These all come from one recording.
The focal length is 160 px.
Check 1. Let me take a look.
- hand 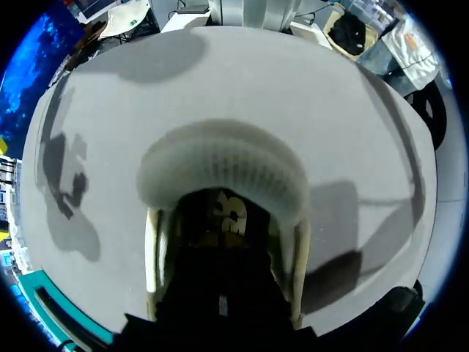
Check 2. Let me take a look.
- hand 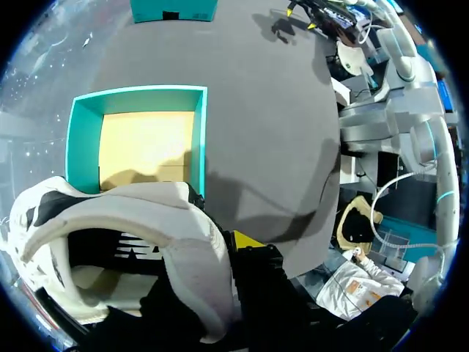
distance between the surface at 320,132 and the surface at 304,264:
57.8 cm
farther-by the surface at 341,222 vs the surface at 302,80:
79.2 cm
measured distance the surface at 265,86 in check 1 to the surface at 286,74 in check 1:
4.2 cm
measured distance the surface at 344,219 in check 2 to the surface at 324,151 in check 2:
128.2 cm
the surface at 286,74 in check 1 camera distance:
16.0 cm
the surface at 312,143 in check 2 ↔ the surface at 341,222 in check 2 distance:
131.7 cm
